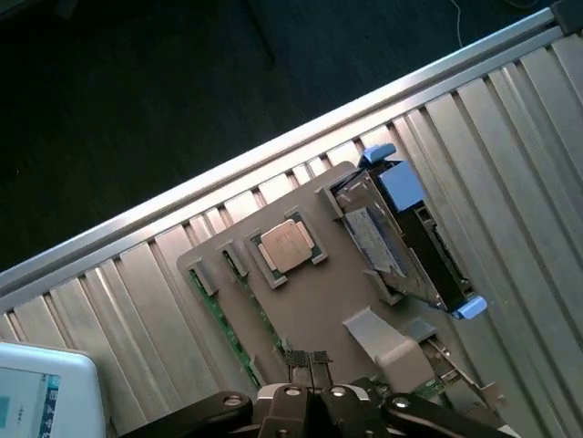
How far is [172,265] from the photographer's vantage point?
0.37 m

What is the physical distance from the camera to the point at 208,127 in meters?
1.23

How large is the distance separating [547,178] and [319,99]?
37.95 inches

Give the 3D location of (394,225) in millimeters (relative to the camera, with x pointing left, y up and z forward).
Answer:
(-65, -2, 225)

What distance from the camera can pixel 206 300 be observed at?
335 millimetres

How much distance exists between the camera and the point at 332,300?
0.36 meters

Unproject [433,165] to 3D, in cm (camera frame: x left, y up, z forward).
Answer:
(-15.4, 6.2, 38.6)

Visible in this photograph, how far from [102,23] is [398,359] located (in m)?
1.48

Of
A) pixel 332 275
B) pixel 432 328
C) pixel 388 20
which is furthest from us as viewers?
pixel 388 20

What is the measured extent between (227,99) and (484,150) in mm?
1017

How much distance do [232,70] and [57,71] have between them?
0.61 m

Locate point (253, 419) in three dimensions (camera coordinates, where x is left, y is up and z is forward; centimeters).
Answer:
(1.0, -5.5, 9.9)

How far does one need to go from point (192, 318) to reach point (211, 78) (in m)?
1.08

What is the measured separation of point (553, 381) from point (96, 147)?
133.1cm

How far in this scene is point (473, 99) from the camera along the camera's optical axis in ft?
1.28

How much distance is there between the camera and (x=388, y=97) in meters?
0.39

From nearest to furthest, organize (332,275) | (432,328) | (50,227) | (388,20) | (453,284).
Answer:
(453,284)
(432,328)
(332,275)
(50,227)
(388,20)

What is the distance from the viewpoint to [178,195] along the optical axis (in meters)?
0.38

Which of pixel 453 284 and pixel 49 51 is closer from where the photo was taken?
pixel 453 284

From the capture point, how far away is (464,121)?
1.277 feet

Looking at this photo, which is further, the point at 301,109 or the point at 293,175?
the point at 301,109

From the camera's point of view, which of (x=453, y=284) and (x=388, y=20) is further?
(x=388, y=20)

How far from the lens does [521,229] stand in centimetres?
38.7
